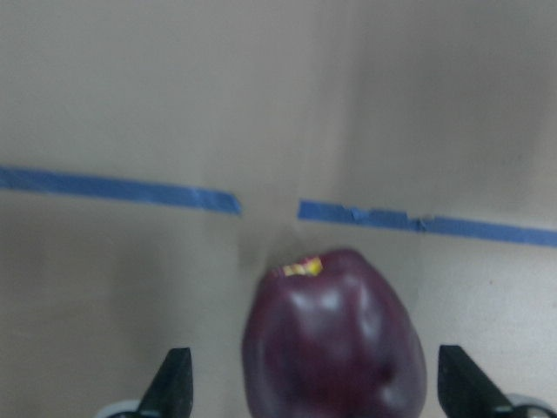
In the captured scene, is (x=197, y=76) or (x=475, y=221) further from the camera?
(x=475, y=221)

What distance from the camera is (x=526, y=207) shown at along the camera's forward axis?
225 mm

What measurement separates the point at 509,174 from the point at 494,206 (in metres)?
0.019

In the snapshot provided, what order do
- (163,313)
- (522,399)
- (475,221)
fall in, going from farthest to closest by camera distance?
(522,399)
(475,221)
(163,313)

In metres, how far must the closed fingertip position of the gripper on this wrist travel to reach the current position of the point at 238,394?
0.079

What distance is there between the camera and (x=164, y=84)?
17.9 centimetres

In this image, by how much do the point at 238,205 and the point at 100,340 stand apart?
9.5cm

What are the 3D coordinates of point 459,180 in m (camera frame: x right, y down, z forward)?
(0.095, -0.016, 0.214)

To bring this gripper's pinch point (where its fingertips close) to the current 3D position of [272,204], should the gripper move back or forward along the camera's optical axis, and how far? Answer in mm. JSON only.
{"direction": "forward", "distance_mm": 38}

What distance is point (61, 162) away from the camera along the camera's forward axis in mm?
178

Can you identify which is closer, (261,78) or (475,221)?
(261,78)

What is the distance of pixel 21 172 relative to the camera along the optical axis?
0.577ft

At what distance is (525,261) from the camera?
232mm

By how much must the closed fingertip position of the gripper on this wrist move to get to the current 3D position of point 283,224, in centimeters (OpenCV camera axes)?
(-1.1, -5.1, 4.2)

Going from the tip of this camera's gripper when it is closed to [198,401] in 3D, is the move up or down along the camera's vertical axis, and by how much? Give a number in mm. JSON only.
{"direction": "down", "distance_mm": 44}

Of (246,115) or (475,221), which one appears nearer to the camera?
(246,115)

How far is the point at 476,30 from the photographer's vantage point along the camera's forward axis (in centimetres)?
19.8

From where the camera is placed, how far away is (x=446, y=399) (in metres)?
0.139

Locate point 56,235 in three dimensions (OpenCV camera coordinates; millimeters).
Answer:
(-103, 11, 184)

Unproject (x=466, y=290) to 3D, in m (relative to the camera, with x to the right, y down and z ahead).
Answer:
(0.106, 0.045, 0.229)

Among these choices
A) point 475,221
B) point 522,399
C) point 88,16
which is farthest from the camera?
point 522,399

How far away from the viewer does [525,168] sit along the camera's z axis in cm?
21.9

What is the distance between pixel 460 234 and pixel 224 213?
12.9cm

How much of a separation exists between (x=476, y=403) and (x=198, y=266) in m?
0.130

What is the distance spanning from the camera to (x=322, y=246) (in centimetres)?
20.8

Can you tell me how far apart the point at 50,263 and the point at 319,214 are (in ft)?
0.424

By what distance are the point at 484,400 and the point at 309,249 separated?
11.0 cm
